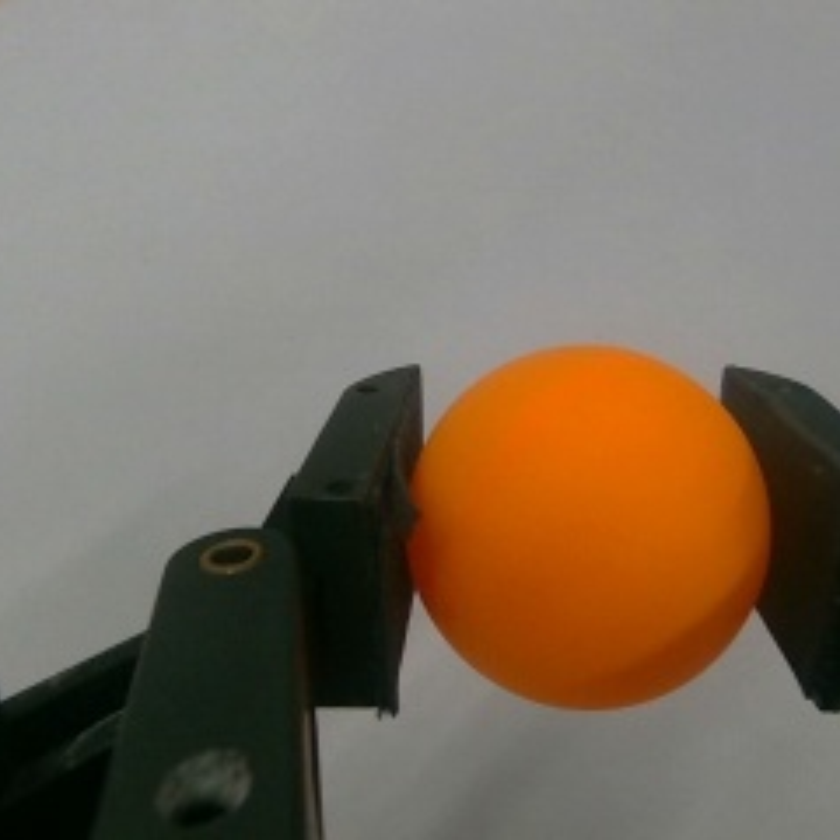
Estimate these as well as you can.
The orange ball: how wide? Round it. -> To grasp the orange ball, the gripper must open about 4 centimetres.
